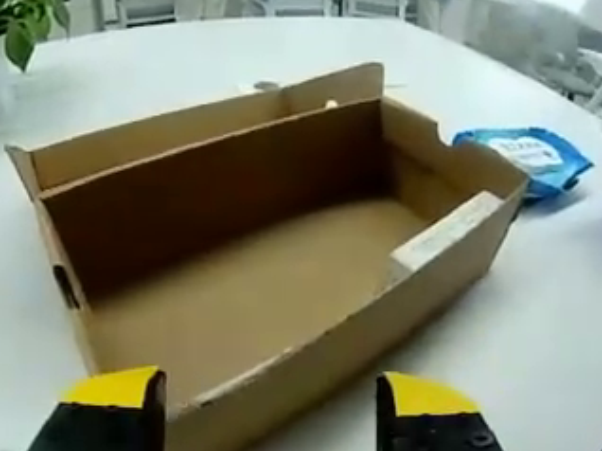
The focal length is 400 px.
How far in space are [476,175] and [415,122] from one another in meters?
0.069

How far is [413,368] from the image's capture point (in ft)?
0.770

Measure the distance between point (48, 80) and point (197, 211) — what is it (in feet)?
1.827

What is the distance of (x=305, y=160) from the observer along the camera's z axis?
1.042 ft

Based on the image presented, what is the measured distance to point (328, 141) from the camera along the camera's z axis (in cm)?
32.1

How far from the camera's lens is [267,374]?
152 mm

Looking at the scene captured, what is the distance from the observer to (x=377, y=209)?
35.8 cm

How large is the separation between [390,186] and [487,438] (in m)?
0.308

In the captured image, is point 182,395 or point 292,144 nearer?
point 182,395

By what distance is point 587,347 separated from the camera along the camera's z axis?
0.242m

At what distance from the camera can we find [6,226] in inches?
11.67

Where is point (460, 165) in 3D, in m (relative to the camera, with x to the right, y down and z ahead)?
(0.130, -0.046, 0.301)

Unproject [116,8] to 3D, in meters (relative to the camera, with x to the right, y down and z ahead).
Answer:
(-1.437, -1.683, 2.544)

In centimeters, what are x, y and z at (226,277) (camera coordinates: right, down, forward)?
(-5.3, 3.8, 28.1)

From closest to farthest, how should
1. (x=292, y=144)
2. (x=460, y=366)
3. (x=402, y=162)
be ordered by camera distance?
(x=460, y=366), (x=292, y=144), (x=402, y=162)

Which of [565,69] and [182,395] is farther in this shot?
[565,69]

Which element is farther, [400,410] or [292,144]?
[292,144]

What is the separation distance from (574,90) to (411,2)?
63.73 inches

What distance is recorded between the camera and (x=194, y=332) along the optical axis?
9.52 inches

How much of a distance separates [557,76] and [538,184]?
264.1 centimetres

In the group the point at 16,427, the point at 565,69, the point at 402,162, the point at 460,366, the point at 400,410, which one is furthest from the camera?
the point at 565,69

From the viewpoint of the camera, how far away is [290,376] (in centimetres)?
16.7

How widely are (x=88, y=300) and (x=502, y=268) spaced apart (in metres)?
0.325
